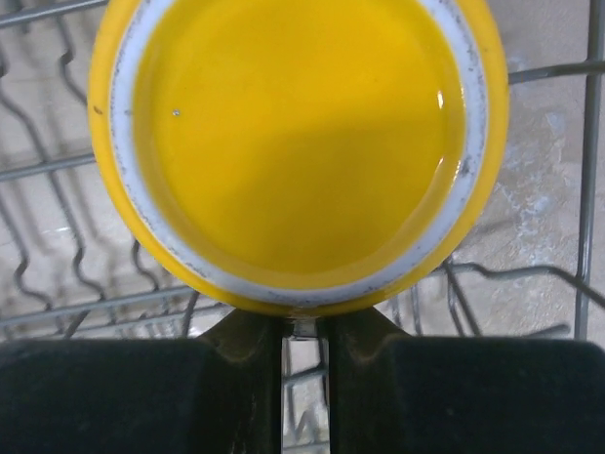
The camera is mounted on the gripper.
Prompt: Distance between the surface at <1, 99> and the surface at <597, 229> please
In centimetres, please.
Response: 29.1 centimetres

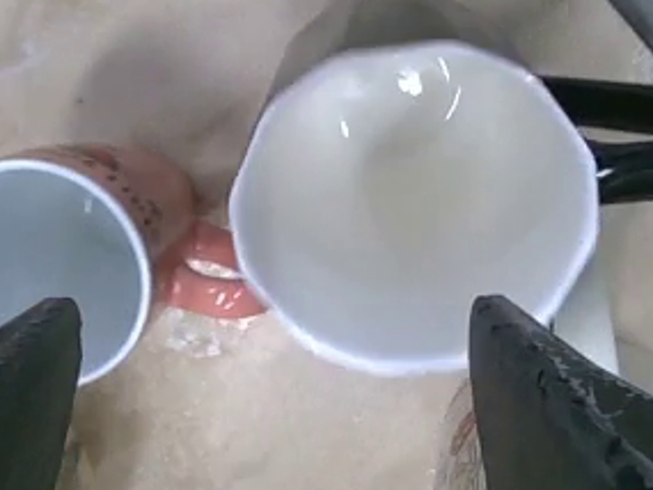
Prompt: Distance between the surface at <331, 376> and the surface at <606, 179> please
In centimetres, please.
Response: 15.3 centimetres

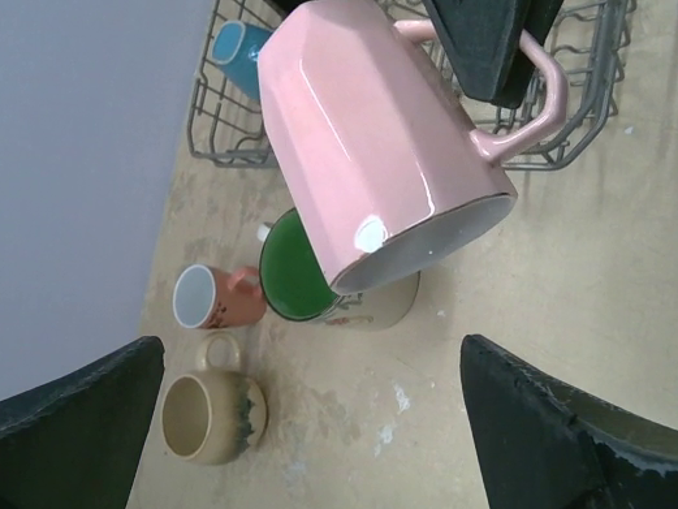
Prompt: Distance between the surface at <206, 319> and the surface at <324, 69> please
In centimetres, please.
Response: 37.5 centimetres

